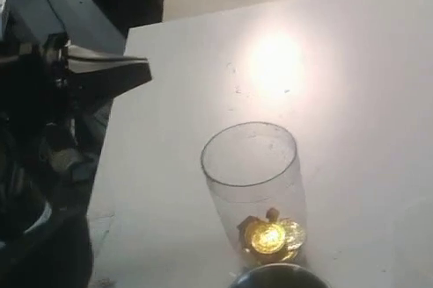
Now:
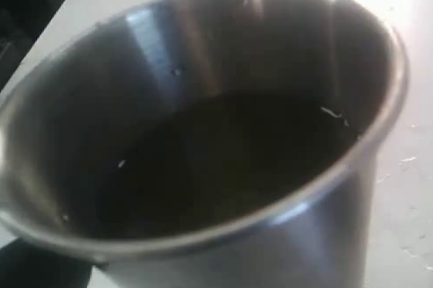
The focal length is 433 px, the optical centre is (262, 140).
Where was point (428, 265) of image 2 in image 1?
out of view
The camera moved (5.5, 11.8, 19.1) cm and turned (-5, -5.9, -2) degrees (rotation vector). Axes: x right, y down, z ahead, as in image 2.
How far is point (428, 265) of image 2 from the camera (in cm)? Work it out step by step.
In image 1: out of view, so can't triangulate
Depth by eye ≈ 18.3 cm
